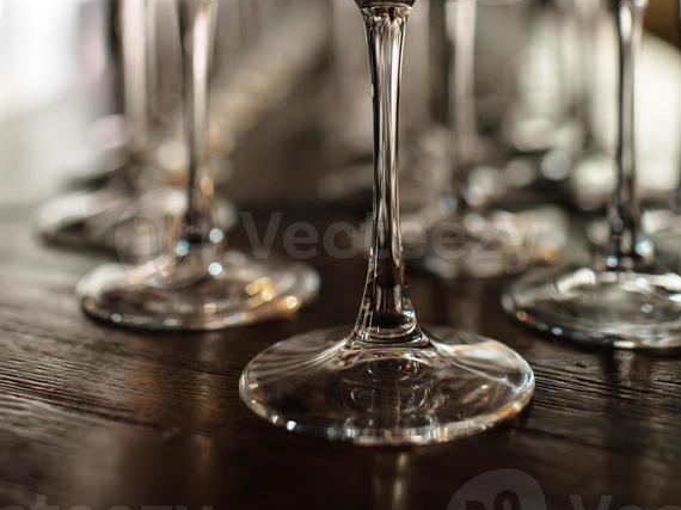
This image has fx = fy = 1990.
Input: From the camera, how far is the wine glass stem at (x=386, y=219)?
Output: 529mm
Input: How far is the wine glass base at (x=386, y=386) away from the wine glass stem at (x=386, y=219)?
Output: 47mm
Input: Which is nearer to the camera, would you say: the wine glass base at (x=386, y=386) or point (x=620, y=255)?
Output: the wine glass base at (x=386, y=386)
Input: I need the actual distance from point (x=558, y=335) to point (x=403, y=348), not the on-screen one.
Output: 54mm
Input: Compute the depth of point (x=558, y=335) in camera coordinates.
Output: 556mm
